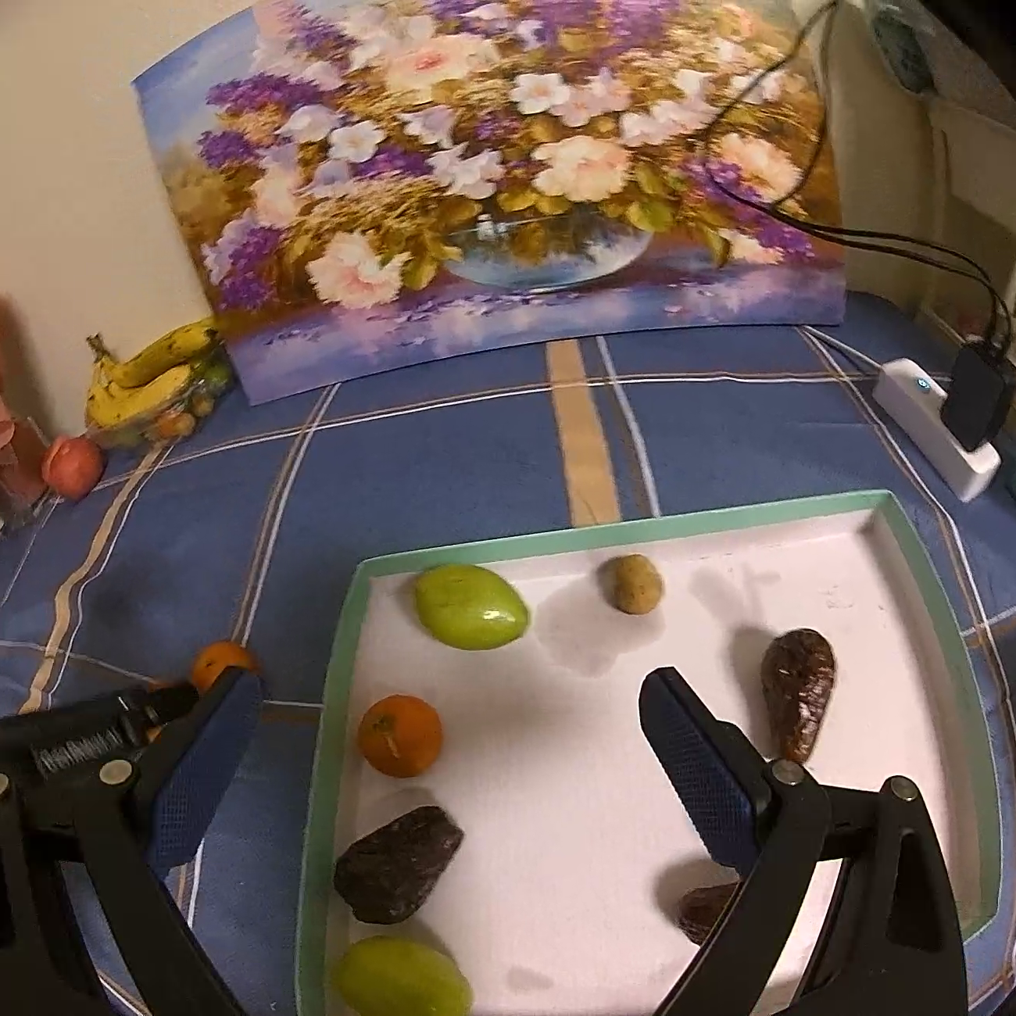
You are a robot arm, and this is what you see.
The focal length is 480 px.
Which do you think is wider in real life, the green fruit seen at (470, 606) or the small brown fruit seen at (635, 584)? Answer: green fruit
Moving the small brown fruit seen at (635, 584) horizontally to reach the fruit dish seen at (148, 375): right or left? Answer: left
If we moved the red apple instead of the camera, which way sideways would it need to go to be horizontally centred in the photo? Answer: right
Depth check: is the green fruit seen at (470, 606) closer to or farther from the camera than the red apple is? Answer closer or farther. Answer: closer
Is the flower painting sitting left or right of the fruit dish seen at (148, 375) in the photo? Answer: right
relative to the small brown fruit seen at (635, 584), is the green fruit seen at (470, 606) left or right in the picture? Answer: left
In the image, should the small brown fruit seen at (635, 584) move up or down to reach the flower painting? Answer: up
